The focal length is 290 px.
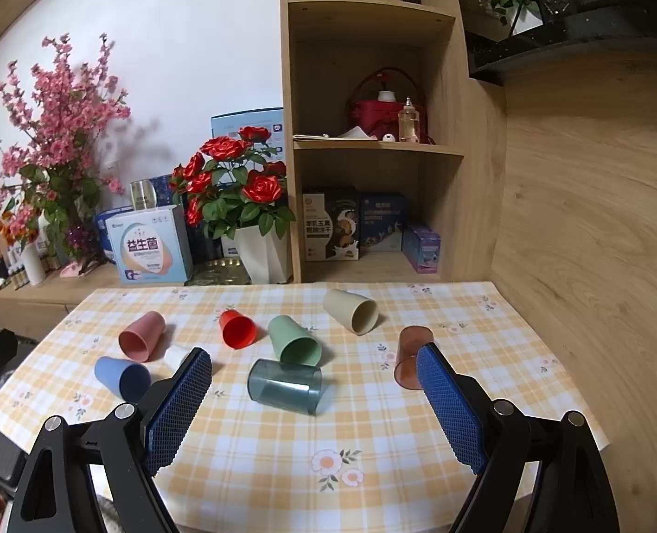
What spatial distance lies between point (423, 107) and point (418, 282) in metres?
0.554

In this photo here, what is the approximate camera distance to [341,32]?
620 mm

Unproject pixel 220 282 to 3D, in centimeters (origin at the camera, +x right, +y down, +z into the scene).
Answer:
(-31.3, 4.4, 78.8)

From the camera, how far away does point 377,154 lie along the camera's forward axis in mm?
907

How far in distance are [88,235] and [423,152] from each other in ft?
4.336

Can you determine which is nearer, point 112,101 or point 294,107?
point 294,107

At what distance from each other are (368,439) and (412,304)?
0.359 meters

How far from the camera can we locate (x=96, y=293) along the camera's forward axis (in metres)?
0.666

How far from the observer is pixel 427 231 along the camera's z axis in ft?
2.715

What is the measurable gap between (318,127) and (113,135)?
0.844 meters

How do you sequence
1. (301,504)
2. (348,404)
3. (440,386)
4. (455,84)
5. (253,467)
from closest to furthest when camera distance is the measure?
1. (440,386)
2. (301,504)
3. (253,467)
4. (348,404)
5. (455,84)

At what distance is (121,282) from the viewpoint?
798 millimetres

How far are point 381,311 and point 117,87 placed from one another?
1.274 meters

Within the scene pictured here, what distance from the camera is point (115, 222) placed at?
701 millimetres

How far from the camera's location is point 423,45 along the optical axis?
660 mm

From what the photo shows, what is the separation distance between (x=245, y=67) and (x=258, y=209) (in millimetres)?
601

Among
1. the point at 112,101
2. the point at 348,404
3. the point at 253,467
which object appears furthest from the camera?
the point at 112,101

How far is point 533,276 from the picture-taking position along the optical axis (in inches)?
20.50

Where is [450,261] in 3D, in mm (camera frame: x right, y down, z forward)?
(329, -14, 721)

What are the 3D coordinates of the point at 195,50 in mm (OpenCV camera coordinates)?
(-461, -790, 729)

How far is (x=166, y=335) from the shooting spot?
513mm

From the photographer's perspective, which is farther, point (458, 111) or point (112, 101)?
point (112, 101)

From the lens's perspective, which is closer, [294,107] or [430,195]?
[294,107]
